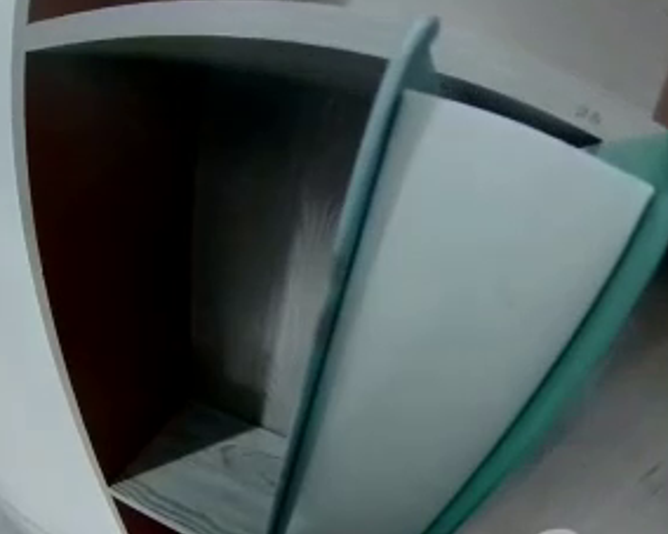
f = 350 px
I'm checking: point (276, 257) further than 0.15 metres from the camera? yes
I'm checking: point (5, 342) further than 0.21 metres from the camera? yes
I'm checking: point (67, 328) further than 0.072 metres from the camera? yes
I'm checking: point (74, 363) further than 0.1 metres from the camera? yes
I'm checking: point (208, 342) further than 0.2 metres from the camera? yes
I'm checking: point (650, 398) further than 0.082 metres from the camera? yes
